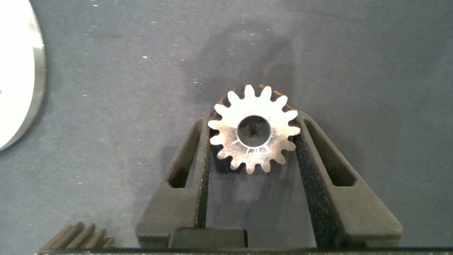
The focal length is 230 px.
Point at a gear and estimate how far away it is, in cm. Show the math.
Position in the image: (255, 130)
Opposite edges: (249, 85), (258, 163)
Apparent span = √((258 - 249)² + (163 - 85)²) = 79 px
True span ≈ 3.7 cm
Depth = focal length × true span / apparent span = 230 × 3.7 / 79 = 10.8 cm
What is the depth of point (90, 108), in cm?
13.3
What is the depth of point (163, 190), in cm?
7.3
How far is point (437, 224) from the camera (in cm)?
13.9
